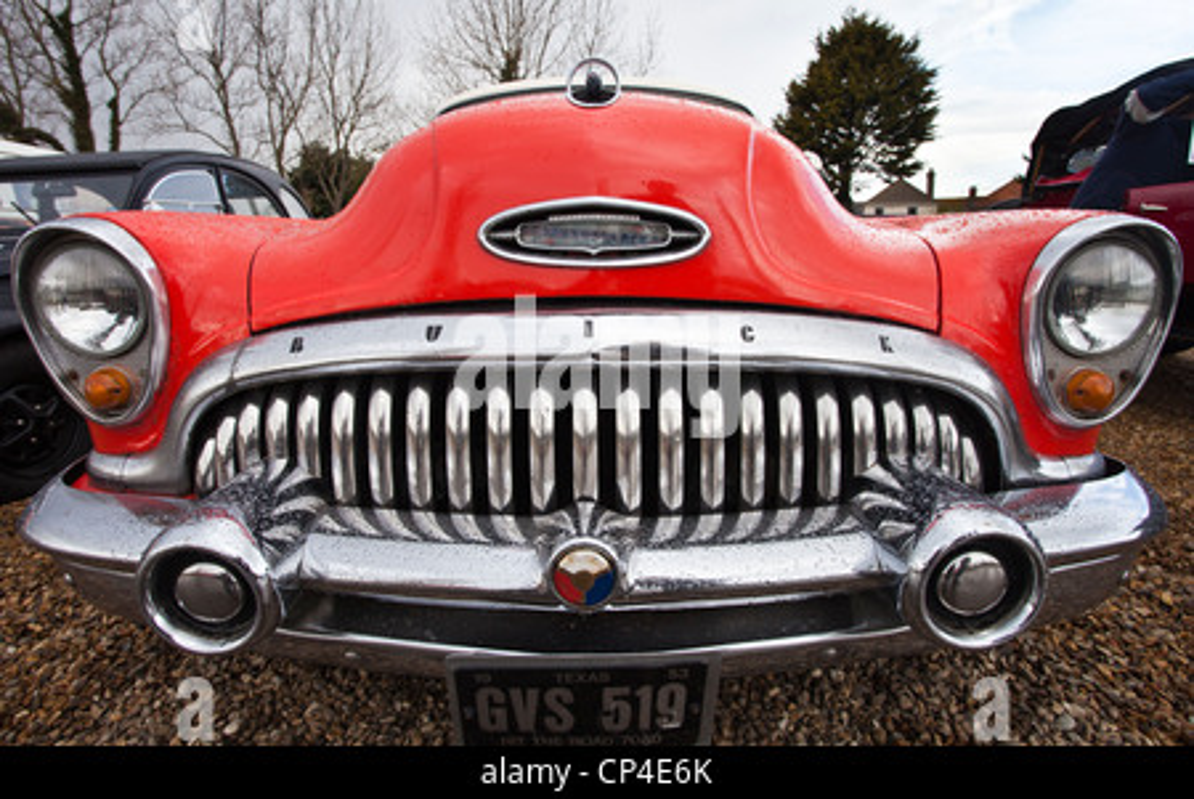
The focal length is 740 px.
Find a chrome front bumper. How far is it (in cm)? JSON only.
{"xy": [651, 598], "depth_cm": 109.1}
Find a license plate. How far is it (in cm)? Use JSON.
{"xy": [582, 702], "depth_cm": 110.2}
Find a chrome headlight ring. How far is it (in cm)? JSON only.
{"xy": [1107, 290], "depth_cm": 127.5}
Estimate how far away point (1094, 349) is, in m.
1.271
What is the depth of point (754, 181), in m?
1.342
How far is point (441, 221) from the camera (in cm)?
128.4
